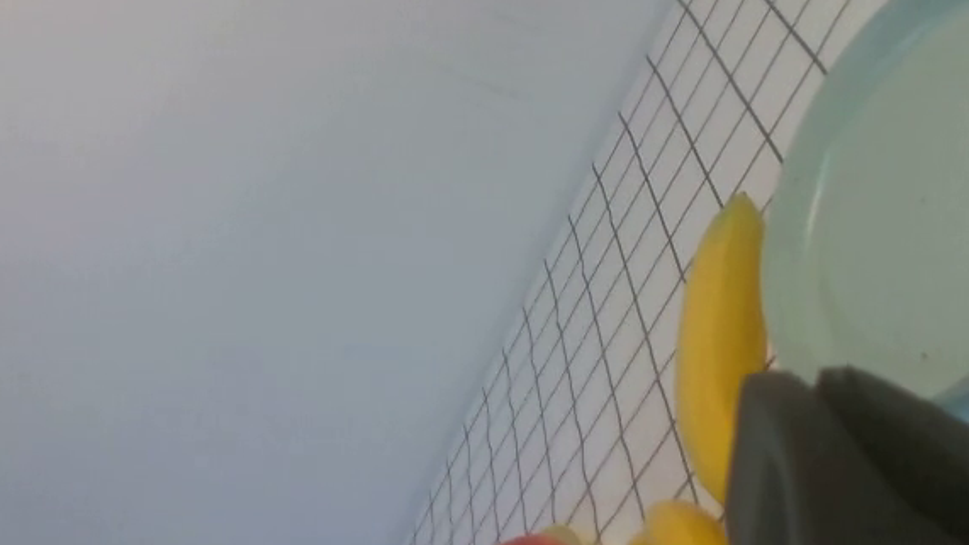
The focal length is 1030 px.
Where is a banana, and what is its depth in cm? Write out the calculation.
Position in the image: (722, 331)
Edge pixels: (680, 342), (766, 352)
Apparent size = √((766 - 680)² + (352 - 342)²) = 87 px
Real size ≈ 3.9 cm
Distance = focal length × real size / apparent size = 1030 × 3.9 / 87 = 46.2 cm
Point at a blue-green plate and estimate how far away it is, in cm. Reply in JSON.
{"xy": [864, 255], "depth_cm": 43.2}
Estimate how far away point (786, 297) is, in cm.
46.3
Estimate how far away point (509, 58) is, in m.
0.765
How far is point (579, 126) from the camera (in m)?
0.799
